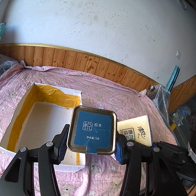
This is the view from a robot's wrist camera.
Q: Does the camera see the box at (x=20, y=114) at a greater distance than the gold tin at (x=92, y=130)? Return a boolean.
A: true
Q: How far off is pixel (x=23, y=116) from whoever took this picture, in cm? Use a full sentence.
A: Pixel (x=23, y=116) sits 25.9 cm from the camera.
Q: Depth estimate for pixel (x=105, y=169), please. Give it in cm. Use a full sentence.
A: Pixel (x=105, y=169) is at a depth of 27.1 cm.
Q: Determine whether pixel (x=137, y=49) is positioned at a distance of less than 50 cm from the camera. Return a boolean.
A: false
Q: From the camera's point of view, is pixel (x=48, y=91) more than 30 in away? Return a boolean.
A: false
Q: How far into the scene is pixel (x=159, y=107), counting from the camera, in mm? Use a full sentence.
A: Along the camera's viewing axis, pixel (x=159, y=107) is 916 mm out.
